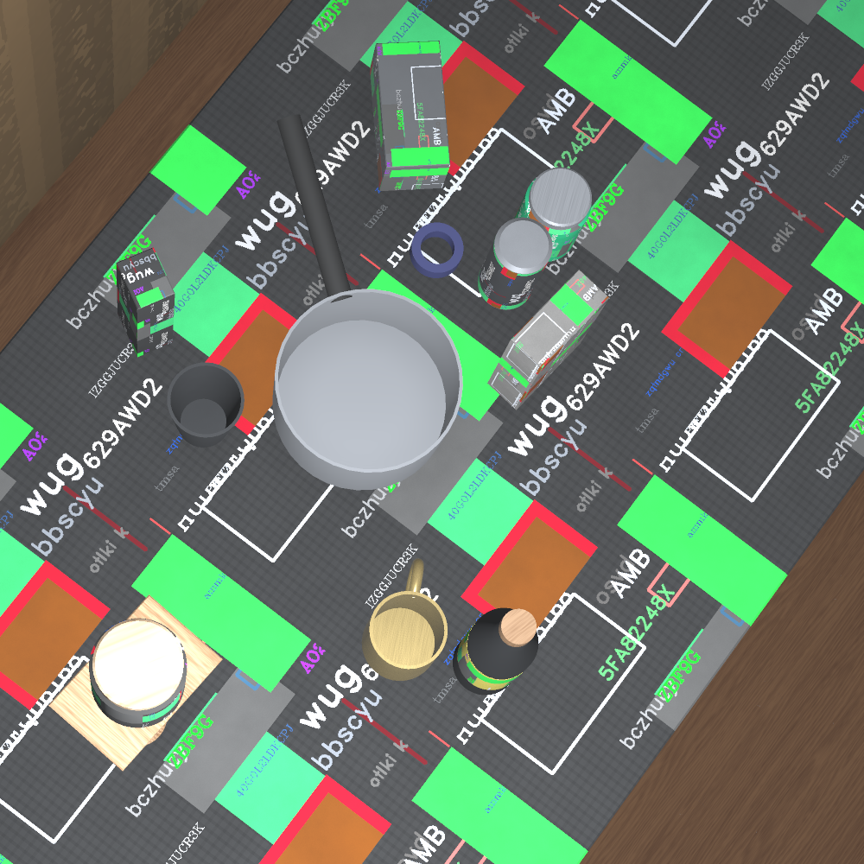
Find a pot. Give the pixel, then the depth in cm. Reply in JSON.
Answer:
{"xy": [358, 365], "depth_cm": 257.2}

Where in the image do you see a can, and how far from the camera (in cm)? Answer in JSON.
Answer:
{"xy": [514, 263], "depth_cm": 247.3}

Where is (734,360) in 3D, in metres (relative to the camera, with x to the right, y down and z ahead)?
(0.288, -0.068, 2.615)

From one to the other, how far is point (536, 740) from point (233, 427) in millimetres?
402

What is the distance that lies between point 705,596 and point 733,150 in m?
0.437

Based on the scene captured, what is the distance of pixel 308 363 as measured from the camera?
2567 millimetres

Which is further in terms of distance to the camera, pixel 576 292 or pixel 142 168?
pixel 142 168

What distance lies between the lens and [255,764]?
2487 mm

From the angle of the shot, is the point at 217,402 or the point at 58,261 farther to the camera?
the point at 58,261

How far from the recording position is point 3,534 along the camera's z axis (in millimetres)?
2507

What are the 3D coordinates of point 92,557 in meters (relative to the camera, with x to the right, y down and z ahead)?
(-0.309, 0.115, 2.511)

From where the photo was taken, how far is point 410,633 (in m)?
2.523

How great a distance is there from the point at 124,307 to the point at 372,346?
0.803 ft

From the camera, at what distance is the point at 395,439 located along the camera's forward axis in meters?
2.560

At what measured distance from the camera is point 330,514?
2.543 metres

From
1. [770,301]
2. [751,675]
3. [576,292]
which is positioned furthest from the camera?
[751,675]

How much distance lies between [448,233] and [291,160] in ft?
0.605

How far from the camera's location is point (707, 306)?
2.624 m

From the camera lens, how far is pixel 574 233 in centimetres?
253.4
